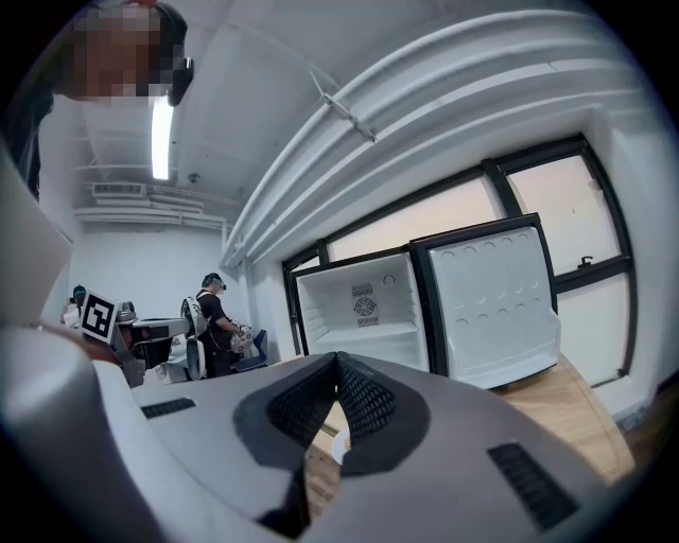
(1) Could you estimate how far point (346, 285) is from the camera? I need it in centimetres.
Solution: 71.1
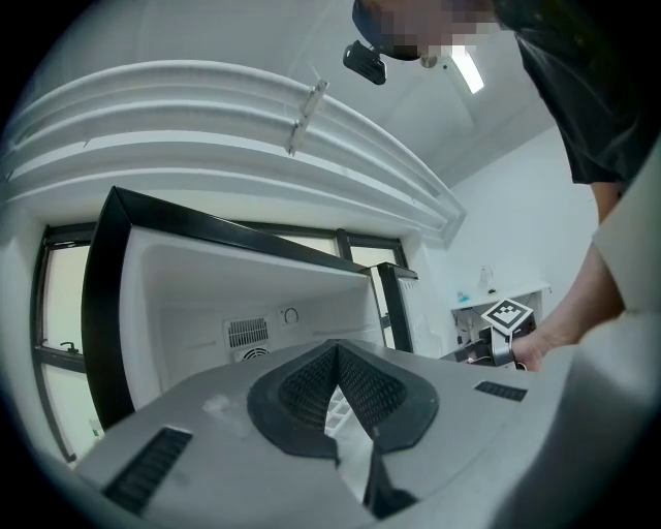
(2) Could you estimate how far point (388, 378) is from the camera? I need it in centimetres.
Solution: 6.2
